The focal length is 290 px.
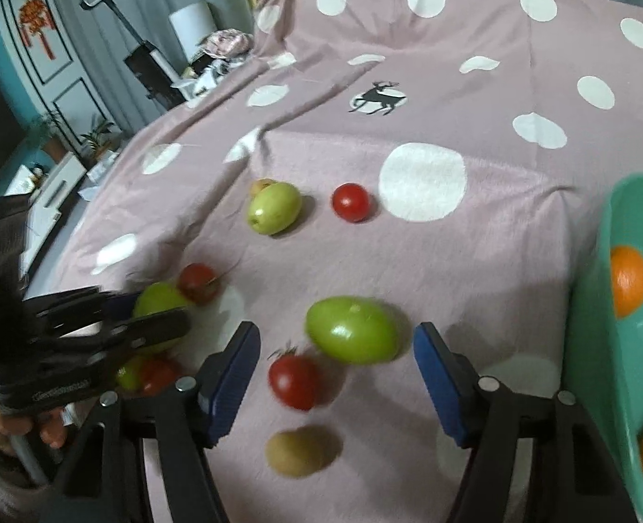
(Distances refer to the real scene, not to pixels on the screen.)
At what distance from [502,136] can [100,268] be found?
457mm

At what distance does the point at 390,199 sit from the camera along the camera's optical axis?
216mm

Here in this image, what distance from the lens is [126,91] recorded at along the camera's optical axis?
140.6 centimetres

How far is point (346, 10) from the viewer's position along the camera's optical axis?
391 millimetres

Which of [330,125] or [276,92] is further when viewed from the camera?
[276,92]

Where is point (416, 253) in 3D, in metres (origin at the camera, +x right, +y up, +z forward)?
(0.064, 0.006, 0.185)

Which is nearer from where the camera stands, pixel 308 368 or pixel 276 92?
pixel 308 368

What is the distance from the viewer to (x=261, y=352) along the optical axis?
173mm

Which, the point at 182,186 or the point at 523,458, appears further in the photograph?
the point at 182,186

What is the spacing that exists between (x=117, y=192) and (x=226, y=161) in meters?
0.242

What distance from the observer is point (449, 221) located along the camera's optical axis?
0.192 metres

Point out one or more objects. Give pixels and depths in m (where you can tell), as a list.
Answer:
- green fruit (353,330): 0.134 m
- green bowl (618,369)
- small red tomato (292,381): 0.135 m
- little brown fruit (294,451): 0.115 m

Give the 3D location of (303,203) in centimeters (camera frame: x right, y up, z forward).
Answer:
(-1.6, 4.9, 23.8)

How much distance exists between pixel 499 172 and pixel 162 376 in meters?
0.274

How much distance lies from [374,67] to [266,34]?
28.4 centimetres

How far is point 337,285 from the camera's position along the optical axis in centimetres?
18.7

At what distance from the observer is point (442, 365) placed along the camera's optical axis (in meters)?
0.083

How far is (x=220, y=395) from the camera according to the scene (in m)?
0.073
